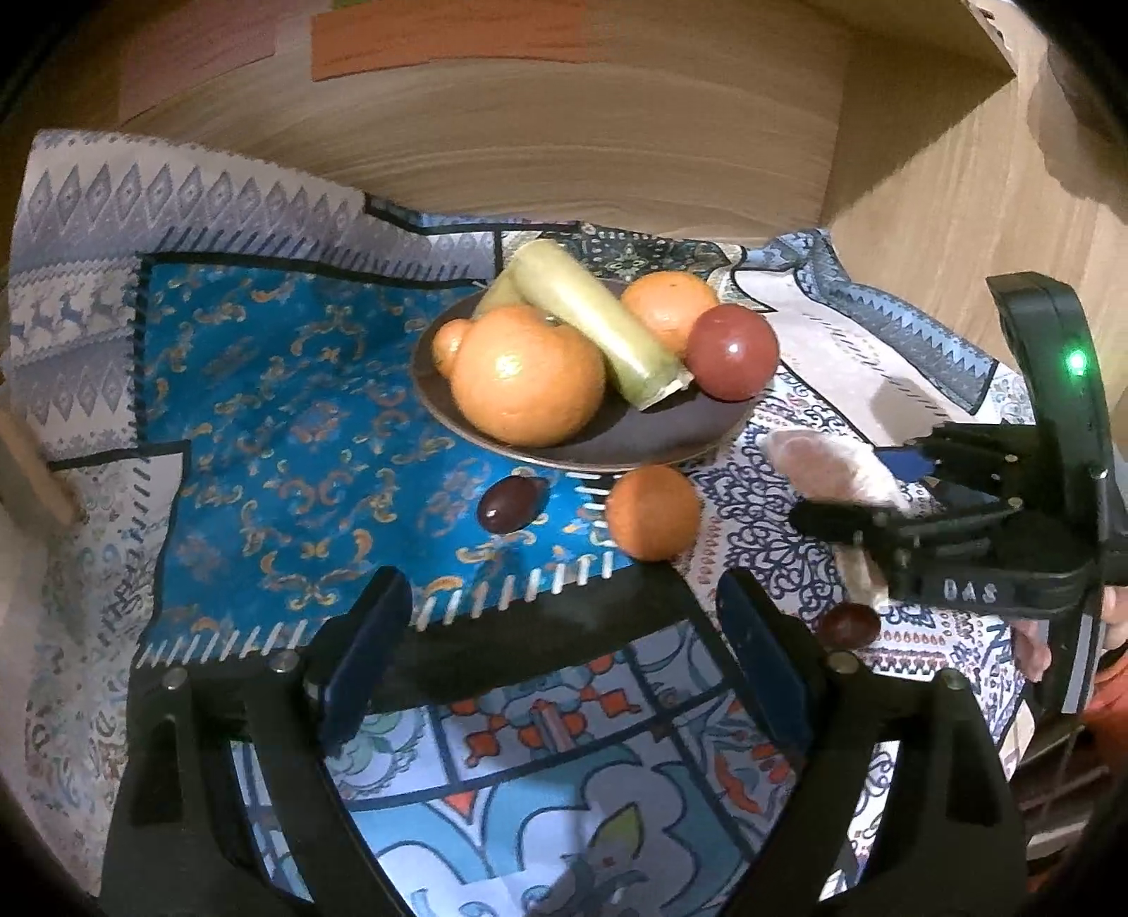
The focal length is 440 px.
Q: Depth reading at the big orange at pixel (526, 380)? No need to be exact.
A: About 161 millimeters.
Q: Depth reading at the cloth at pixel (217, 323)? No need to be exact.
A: About 171 millimeters.
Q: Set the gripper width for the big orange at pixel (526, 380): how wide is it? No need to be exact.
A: About 62 millimeters.
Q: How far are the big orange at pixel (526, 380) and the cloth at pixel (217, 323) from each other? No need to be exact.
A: About 179 millimeters.
